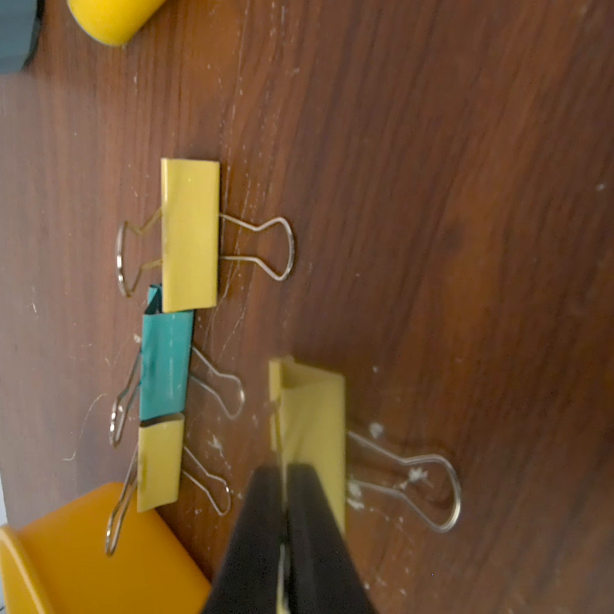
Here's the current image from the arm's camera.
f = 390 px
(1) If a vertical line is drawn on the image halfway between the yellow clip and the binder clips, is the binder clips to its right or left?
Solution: left
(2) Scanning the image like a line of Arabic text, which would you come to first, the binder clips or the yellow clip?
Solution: the yellow clip
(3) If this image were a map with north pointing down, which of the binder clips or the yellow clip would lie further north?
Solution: the yellow clip
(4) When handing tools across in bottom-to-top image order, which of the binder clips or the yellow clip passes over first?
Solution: the yellow clip
